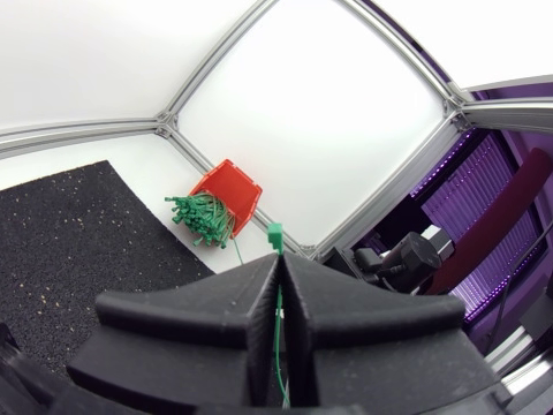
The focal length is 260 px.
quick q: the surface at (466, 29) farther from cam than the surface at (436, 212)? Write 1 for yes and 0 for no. 0
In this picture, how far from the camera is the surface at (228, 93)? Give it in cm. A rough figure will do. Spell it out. Eighty centimetres
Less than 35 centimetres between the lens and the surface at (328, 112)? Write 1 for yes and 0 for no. 0
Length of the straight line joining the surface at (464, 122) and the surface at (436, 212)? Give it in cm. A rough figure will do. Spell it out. Two hundred six centimetres
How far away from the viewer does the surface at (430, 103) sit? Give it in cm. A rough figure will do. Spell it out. Seventy centimetres
